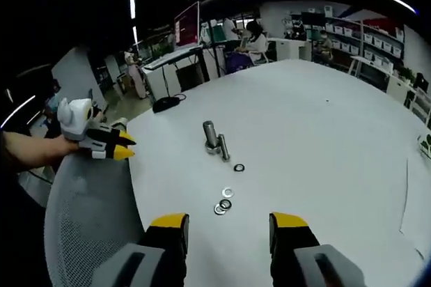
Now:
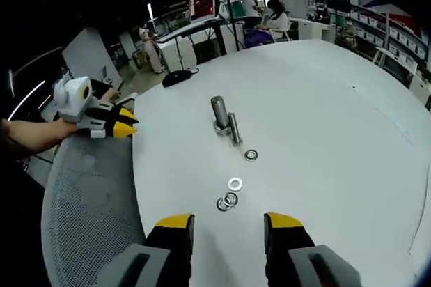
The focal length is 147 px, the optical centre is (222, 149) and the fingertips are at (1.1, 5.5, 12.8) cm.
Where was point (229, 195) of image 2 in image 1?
[224, 201]
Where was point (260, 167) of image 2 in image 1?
[249, 178]
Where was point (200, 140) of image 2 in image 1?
[194, 159]
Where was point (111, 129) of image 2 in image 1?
[111, 152]
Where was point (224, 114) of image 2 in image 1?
[214, 136]
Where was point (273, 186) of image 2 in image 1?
[260, 191]
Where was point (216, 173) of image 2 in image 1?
[210, 185]
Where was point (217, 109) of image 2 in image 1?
[208, 132]
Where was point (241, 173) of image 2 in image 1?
[232, 183]
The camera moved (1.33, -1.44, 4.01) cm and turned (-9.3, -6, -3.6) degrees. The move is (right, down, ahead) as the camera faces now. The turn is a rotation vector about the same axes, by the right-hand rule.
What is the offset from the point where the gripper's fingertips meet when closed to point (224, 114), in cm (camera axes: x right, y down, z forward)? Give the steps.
Same point in image 1: (214, 136)
Lens distortion: small
Corrected for the turn = (214, 136) rotated by (9.3, 6, 3.6) degrees = (231, 111)
Disparity in x = 231 - 224 = 7 px, too small to triangulate
Depth ≈ 22.6 cm
Right of the camera ≈ 0.4 cm
Down from the camera ≈ -5.5 cm
From the fingertips = (right, down, depth) - fingertips = (0.4, -5.5, 22.6) - (1.1, 5.5, 12.8) = (-0.7, -11.0, 9.8) cm
Between the fingers? no
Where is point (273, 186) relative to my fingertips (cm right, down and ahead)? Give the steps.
Same point in image 1: (260, 191)
Lens distortion: small
Corrected for the turn = (260, 191) rotated by (9.3, 6, 3.6) degrees = (273, 170)
Disparity in y = 170 - 186 = -16 px
Pixels from centre = 170 - 149 = 21 px
Depth = (focal length · move down - pixels from centre · move ahead) / disparity = (147 · (-1.44) - 21 · 4.01) / (-16) = (-211.68 - 84.21) / (-16) = -295.89 / (-16) = 18.5 cm
Right of the camera ≈ 6.9 cm
Down from the camera ≈ 4.9 cm
From the fingertips = (right, down, depth) - fingertips = (6.9, 4.9, 18.5) - (1.1, 5.5, 12.8) = (5.8, -0.6, 5.7) cm
Between the fingers? no
